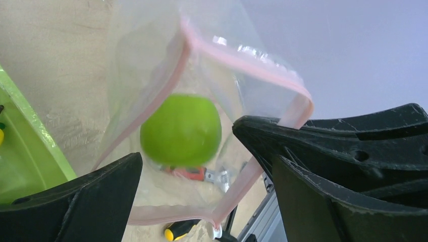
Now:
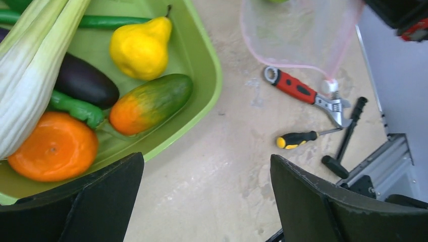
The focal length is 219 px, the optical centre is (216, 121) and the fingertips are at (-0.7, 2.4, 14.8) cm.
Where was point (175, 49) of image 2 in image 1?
[14, 150]
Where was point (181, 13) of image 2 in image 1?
[18, 119]
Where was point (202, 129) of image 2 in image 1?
out of view
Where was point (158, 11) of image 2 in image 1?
out of view
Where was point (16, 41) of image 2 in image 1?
out of view
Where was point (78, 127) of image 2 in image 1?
out of view
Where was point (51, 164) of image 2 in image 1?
out of view
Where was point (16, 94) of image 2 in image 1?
out of view
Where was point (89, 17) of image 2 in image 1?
out of view
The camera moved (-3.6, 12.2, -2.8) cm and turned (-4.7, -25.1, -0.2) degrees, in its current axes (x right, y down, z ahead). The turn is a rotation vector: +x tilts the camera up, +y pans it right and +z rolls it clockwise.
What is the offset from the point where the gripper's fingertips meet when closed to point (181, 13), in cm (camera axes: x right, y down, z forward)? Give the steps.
Match in image 1: (18, 119)
Lens distortion: small
Without the rotation = (18, 119) rotated by (4.7, 25.1, 0.2) degrees = (149, 103)
Disparity in y = 103 − 13 = 90 px
Pixels from centre = 103 − 121 = -18 px
Depth = (focal length × move down − pixels from centre × move ahead) ÷ disparity = (219 × 12.2 − (-18) × (-2.8)) ÷ 90 = (2671.8 − 50.4) ÷ 90 = 2621.4 ÷ 90 = 29.1 cm
Right of the camera ≈ -4.8 cm
Down from the camera ≈ -14.5 cm
From the fingertips = (right, down, depth) − fingertips = (-4.8, -14.5, 29.1) − (-0.7, 2.4, 14.8) = (-4.1, -16.9, 14.3) cm
Would the fingertips close on that exact spot? no
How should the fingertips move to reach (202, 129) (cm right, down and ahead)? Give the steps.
Match in image 1: out of view, so can't triangulate
Depth ≈ 36.2 cm
Right of the camera = (x − centre x) × depth ÷ focal length = (202 − 216) × 36.2 ÷ 219 = -2.3 cm
Down from the camera = (y − centre y) × depth ÷ focal length = (129 − 121) × 36.2 ÷ 219 = 1.3 cm
From the fingertips = (right, down, depth) − fingertips = (-2.3, 1.3, 36.2) − (-0.7, 2.4, 14.8) = (-1.6, -1.1, 21.4) cm
Would the fingertips close on that exact spot? no
